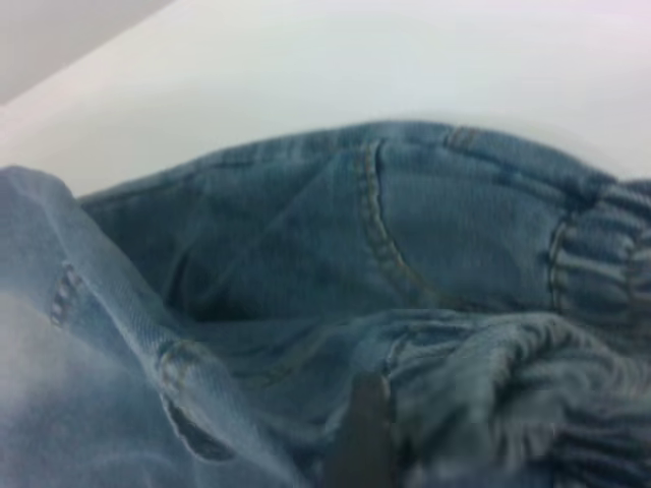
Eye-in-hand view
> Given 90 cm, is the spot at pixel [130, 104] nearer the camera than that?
Yes
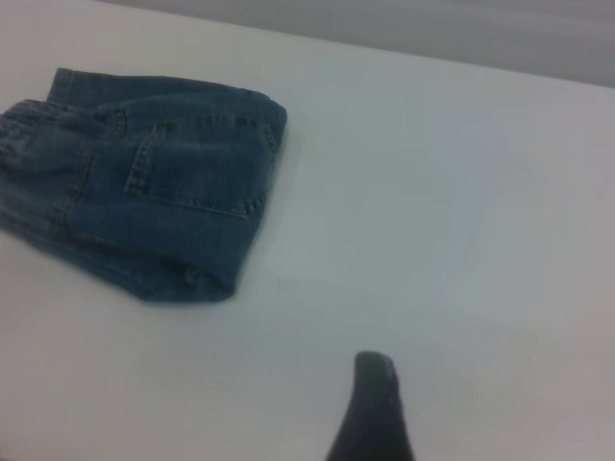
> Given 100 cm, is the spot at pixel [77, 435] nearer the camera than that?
Yes
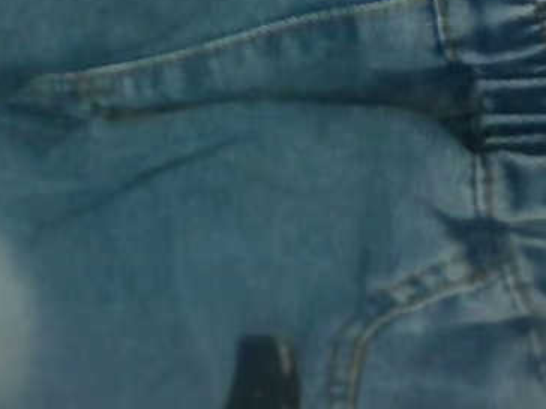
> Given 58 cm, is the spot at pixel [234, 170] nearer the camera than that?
Yes
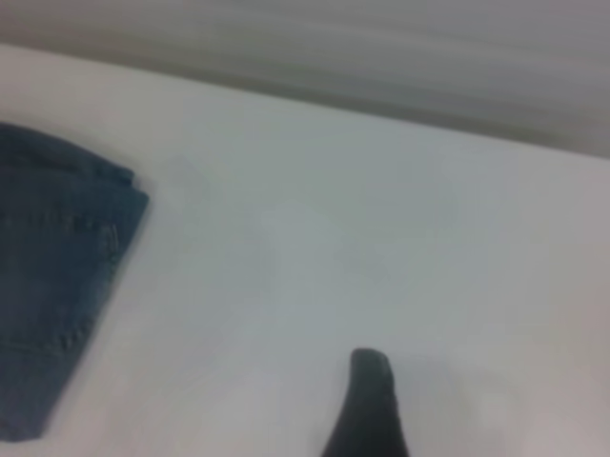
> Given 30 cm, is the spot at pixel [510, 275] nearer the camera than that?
No
